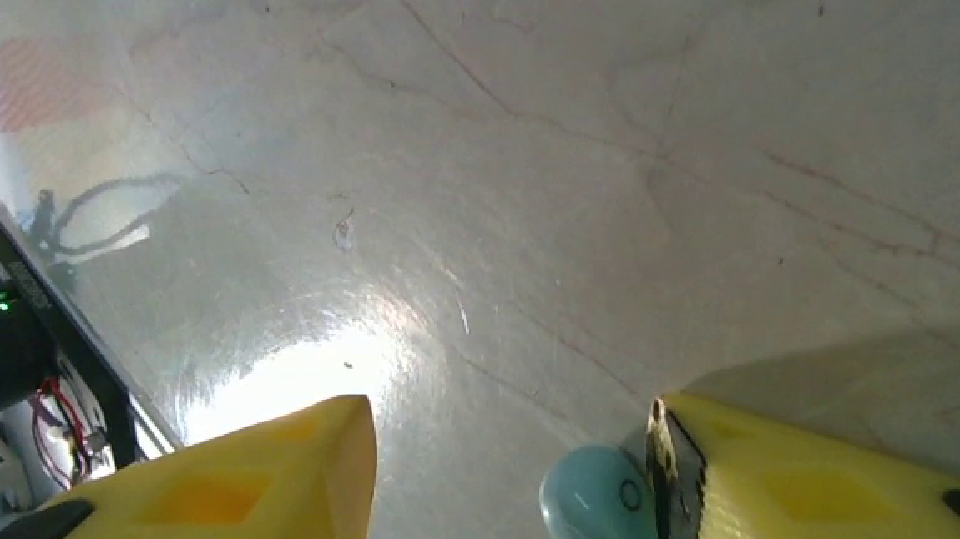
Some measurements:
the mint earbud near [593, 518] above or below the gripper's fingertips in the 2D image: below
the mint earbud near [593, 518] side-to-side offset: 1.1 cm to the right
